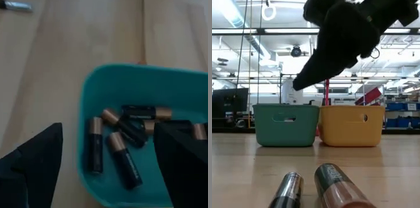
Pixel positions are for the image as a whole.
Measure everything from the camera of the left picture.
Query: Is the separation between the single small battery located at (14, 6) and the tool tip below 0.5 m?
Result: Yep
